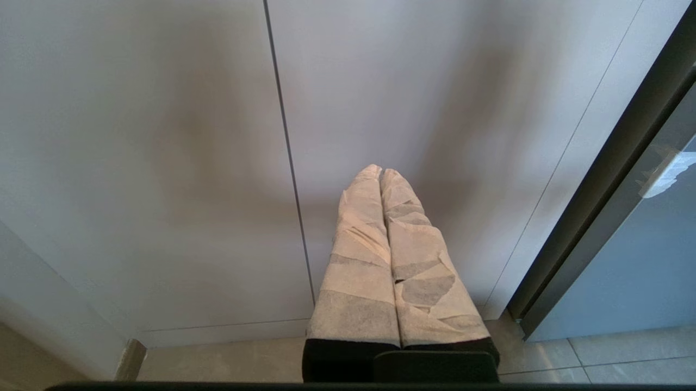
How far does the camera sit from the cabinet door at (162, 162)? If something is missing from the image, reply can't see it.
0.510 m
